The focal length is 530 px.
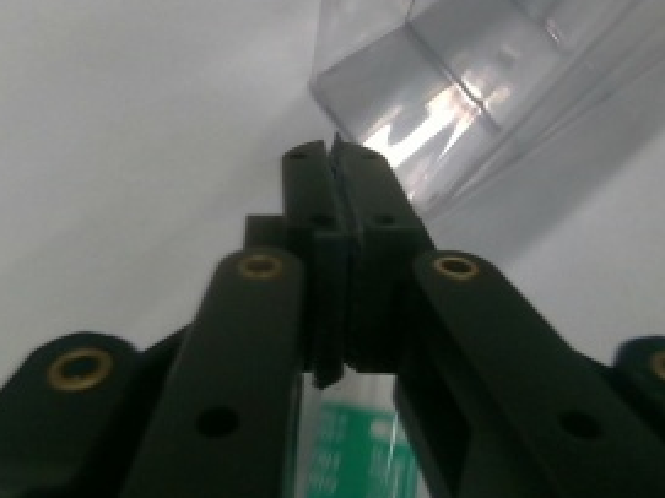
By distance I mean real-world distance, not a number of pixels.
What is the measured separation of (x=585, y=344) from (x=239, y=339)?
122 mm

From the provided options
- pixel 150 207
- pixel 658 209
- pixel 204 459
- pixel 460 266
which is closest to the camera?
pixel 204 459

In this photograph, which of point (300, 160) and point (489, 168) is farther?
point (489, 168)

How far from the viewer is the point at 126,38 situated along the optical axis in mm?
164

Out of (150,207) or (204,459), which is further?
(150,207)

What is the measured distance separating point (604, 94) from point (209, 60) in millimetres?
128

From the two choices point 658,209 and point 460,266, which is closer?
point 460,266

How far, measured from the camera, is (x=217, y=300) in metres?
0.07

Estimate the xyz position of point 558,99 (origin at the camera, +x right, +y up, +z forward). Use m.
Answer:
(0.072, 0.048, 0.175)

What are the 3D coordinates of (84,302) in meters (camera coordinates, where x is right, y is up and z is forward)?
(-0.067, -0.015, 0.140)

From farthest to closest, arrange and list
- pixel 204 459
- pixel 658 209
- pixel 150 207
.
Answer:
pixel 658 209, pixel 150 207, pixel 204 459

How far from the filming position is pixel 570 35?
0.602 feet

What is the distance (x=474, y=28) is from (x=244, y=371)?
16.0cm

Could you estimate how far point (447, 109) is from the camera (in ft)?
0.56

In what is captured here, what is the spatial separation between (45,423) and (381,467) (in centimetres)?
7.9

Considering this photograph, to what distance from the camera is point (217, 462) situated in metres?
0.05

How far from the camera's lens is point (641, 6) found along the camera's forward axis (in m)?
0.19

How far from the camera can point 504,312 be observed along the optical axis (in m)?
0.07

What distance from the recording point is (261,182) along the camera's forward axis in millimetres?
156

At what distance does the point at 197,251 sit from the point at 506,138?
101 mm

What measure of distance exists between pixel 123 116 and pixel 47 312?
0.203 feet

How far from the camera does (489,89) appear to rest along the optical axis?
17.4cm

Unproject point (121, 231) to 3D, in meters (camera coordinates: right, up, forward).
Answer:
(-0.060, 0.005, 0.147)
